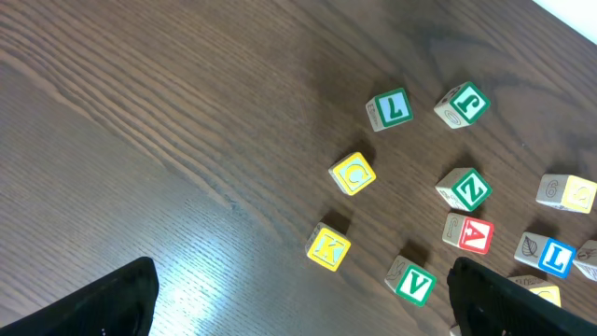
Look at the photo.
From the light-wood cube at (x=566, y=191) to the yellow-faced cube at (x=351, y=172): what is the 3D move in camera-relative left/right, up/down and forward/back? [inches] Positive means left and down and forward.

(8.2, -0.7, -0.5)

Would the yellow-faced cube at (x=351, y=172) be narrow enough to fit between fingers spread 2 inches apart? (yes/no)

yes

